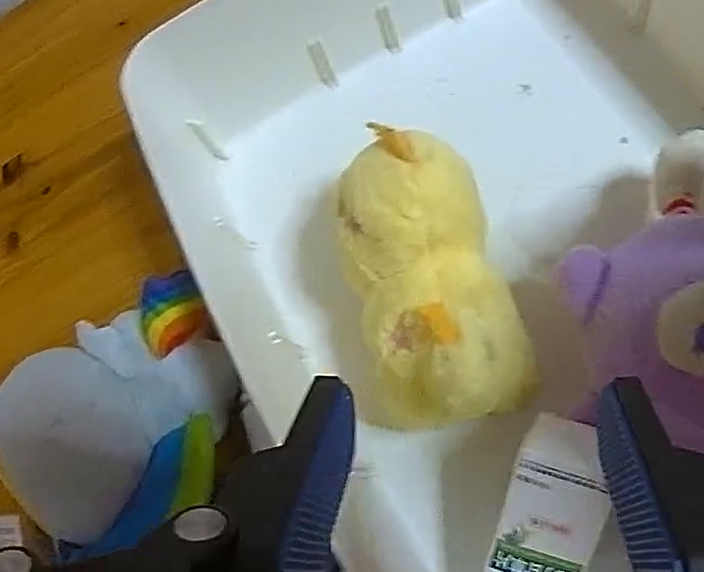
- Report the depth value at pixel (261, 111). Answer in centimeters. Round it. Answer in JSON.
- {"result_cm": 33}
- How far is pixel (611, 21) from where the picture was taken (centimeters)? Round it. Answer in JSON.
- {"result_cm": 31}
- farther from camera: pixel (72, 41) or pixel (87, 405)? Answer in JSON.
- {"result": "pixel (72, 41)"}
- Work out how far pixel (469, 514) is from the camera's viewpoint. Answer in centimeters. Round it. Answer in JSON.
- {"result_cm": 26}
- Pixel (547, 350) to pixel (469, 514), how far (centimeters)? Round it. Answer in JSON.
- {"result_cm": 8}
- Estimate the real-world distance between pixel (87, 405) and pixel (72, 41). Answer in centimeters. Round it. Answer in JSON.
- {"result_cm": 27}
- Any idea how far pixel (611, 21) is from pixel (261, 111) (centimeters)? Round it. Answer in JSON.
- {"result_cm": 19}
